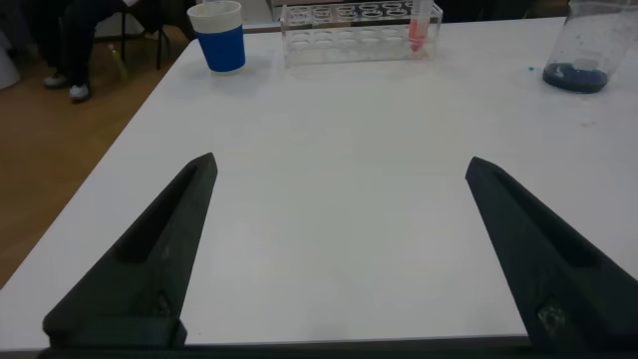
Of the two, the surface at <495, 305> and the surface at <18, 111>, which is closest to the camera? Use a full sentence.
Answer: Of the surface at <495, 305> and the surface at <18, 111>, the camera is closer to the surface at <495, 305>.
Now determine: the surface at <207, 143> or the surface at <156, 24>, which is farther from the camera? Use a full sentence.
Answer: Given the surface at <207, 143> and the surface at <156, 24>, the farther one from the lens is the surface at <156, 24>.
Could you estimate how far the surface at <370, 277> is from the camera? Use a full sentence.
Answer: The camera sees the surface at <370, 277> at a depth of 24.2 cm.
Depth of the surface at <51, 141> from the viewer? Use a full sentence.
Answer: The picture puts the surface at <51, 141> at a depth of 168.9 cm.
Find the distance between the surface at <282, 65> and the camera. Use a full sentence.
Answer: The surface at <282, 65> is at a depth of 52.1 cm.
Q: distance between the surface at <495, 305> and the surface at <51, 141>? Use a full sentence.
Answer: The Euclidean distance from the surface at <495, 305> to the surface at <51, 141> measures 213.0 cm.
